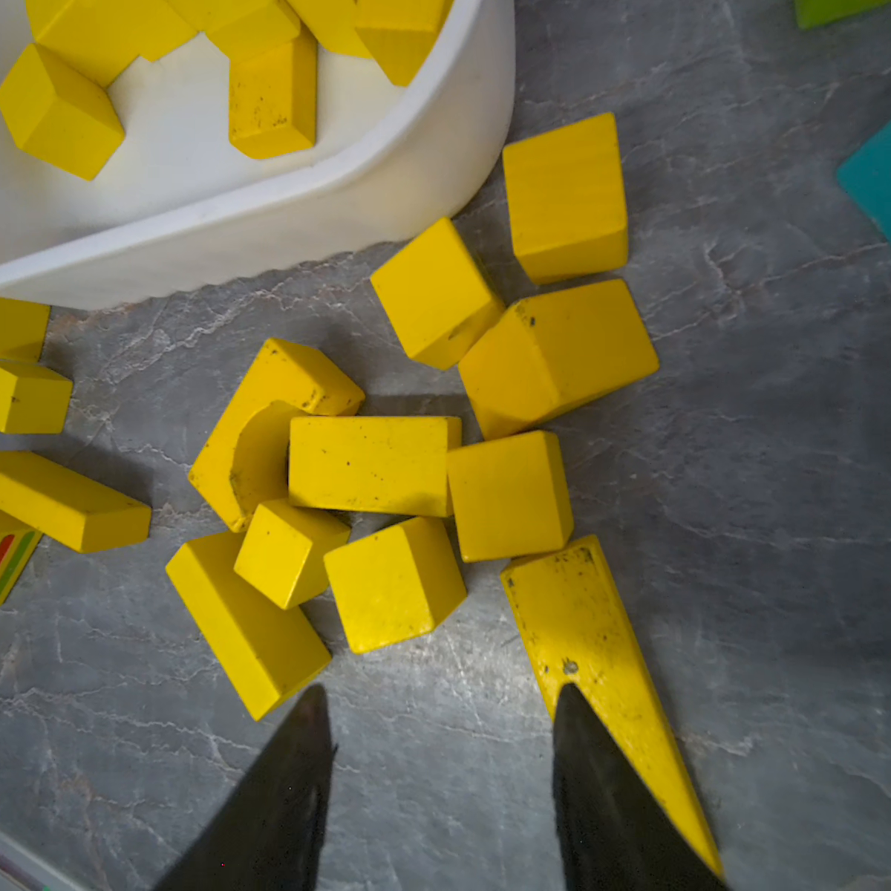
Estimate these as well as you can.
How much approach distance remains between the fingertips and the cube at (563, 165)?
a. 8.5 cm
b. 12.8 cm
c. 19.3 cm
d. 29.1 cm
a

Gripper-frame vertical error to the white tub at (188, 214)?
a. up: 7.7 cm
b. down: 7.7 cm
a

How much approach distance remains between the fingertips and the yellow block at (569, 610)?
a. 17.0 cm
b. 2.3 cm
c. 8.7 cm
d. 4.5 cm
d

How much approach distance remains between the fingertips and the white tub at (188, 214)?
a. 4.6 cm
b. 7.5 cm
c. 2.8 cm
b

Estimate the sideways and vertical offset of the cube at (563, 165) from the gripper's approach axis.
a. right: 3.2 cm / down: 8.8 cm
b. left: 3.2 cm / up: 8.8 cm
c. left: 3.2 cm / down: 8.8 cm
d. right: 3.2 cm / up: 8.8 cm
d

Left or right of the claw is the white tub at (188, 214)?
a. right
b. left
b

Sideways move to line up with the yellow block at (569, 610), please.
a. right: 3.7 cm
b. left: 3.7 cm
a

